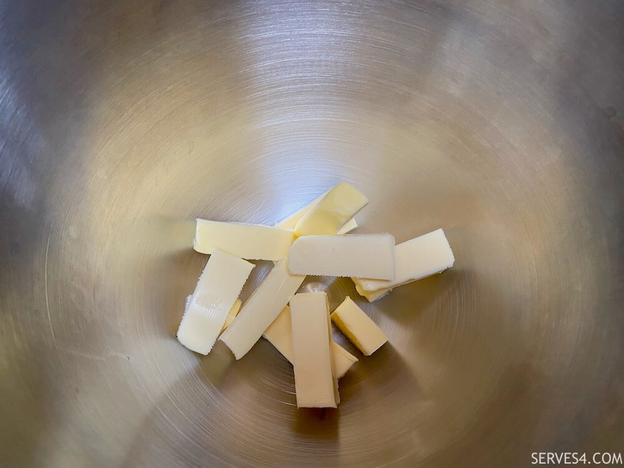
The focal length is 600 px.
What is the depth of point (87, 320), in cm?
29.8
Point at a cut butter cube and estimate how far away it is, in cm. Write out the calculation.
Position in the image: (312, 352)
Opposite edges: (307, 293), (317, 407)
Size in pixels = √((317 - 307)² + (407 - 293)²) = 114 px
Real size ≈ 5.8 cm
Distance = focal length · real size / size in pixels = 600 · 5.8 / 114 = 30.5 cm
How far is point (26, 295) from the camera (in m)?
0.290
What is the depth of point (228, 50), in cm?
33.3
